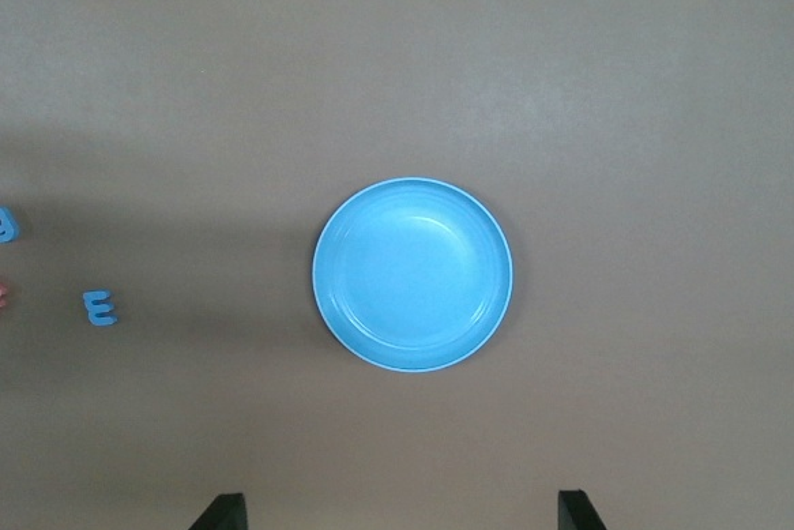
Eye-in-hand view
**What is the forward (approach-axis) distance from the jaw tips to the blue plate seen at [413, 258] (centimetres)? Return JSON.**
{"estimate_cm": 38.0}

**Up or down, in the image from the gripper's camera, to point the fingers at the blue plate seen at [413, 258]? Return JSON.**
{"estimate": "up"}

